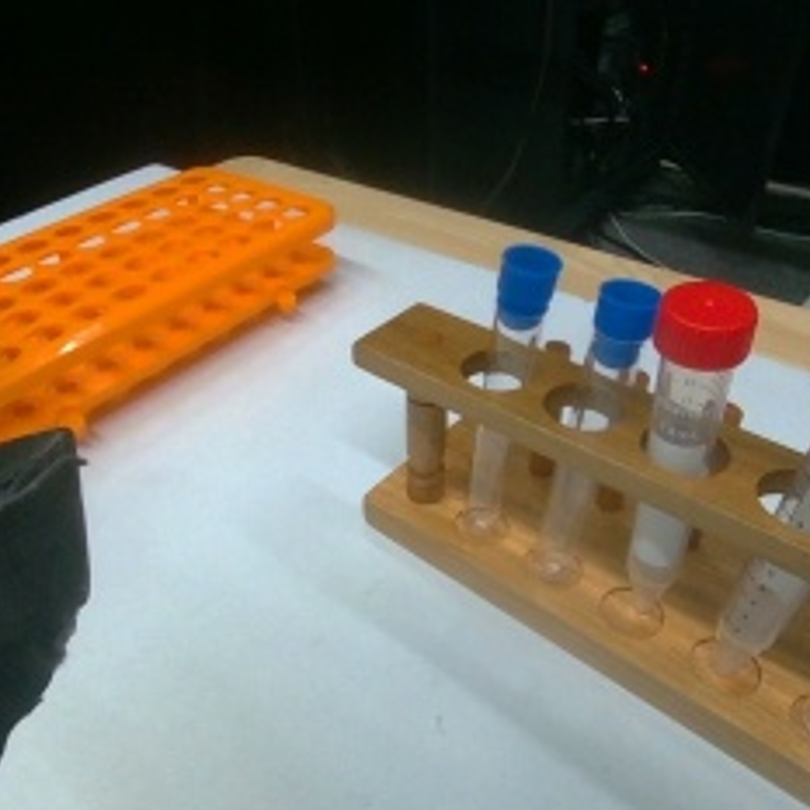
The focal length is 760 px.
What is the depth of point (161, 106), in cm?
140.2
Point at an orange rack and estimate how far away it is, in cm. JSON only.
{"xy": [112, 293], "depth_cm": 36.2}
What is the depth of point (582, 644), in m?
0.242
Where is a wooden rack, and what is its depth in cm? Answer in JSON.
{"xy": [422, 352], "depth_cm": 23.9}
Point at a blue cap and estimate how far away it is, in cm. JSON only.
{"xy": [530, 265], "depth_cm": 19.9}
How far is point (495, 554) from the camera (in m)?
0.264
